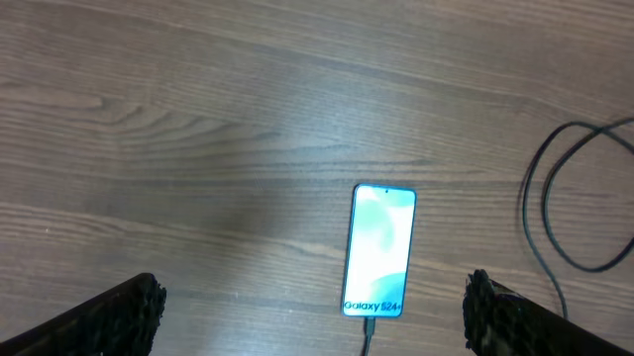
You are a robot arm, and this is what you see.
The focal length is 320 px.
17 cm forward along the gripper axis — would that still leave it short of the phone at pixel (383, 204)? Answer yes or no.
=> yes
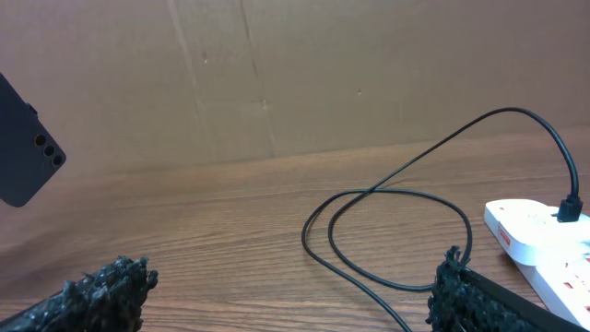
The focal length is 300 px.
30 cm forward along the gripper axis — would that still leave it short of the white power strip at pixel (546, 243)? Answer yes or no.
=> no
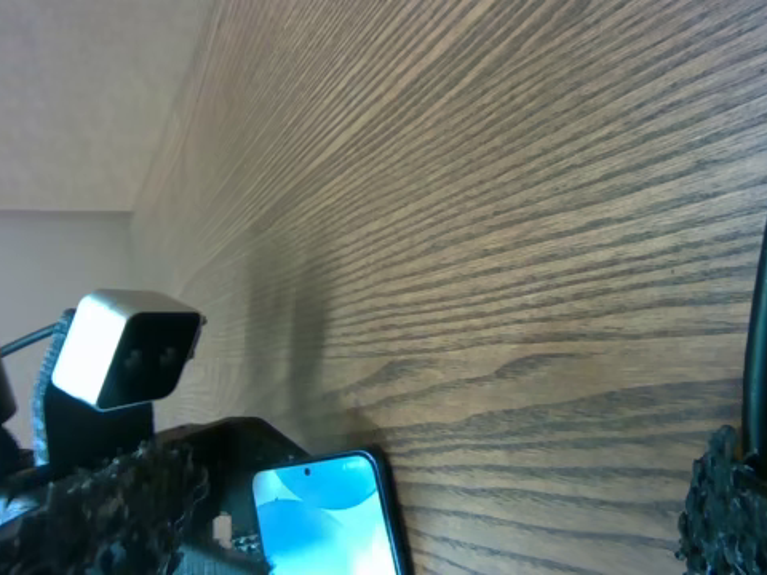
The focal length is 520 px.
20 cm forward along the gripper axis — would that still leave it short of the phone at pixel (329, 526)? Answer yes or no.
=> no
